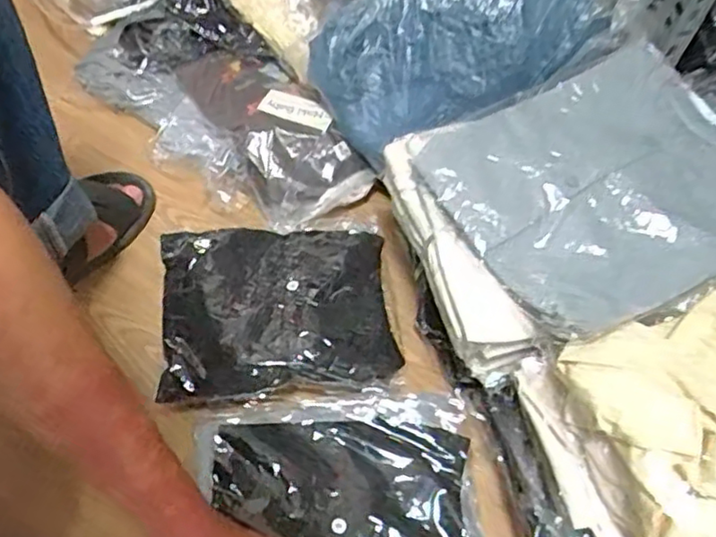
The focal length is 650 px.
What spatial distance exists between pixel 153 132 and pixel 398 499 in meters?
0.547

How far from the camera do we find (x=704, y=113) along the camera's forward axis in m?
0.628

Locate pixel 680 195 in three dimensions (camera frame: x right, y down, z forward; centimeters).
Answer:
(26.4, -6.0, 57.4)

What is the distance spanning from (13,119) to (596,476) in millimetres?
523

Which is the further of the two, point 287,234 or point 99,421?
point 287,234

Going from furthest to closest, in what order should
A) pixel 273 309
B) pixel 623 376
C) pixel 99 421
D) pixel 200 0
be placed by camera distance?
pixel 200 0 > pixel 273 309 > pixel 623 376 > pixel 99 421

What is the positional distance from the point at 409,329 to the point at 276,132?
0.273 metres

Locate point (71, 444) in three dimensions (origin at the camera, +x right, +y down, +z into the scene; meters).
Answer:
(-0.161, 0.098, 0.345)

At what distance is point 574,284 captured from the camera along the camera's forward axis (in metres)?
0.537

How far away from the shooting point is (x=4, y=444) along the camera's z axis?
0.593 metres

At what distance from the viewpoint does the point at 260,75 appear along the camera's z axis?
850 millimetres

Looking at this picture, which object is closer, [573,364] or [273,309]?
[573,364]

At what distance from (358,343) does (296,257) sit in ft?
0.401

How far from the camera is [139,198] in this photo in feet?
2.436

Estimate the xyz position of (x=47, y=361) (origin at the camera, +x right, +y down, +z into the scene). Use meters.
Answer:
(-0.168, 0.050, 0.332)

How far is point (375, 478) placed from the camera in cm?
59.1

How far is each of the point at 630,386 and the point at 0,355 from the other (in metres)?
0.416

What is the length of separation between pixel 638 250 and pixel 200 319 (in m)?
0.389

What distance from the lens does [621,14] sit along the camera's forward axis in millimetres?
691

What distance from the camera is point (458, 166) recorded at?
1.956 ft

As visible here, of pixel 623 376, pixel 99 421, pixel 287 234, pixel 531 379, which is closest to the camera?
pixel 99 421

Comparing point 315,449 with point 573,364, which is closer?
point 573,364

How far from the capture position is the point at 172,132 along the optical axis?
82.1cm
